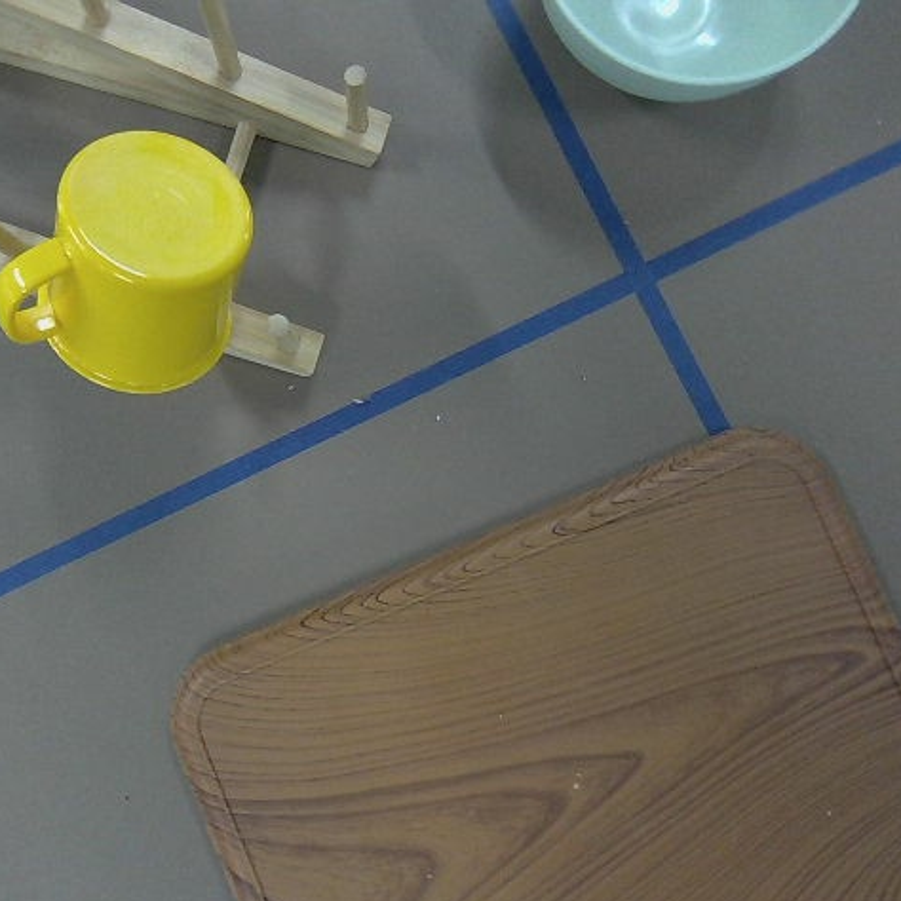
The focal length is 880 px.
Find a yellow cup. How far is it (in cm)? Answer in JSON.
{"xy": [132, 280], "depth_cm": 28.7}
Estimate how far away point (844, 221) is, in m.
0.39
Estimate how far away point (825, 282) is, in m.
0.39
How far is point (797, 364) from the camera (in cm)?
38.8
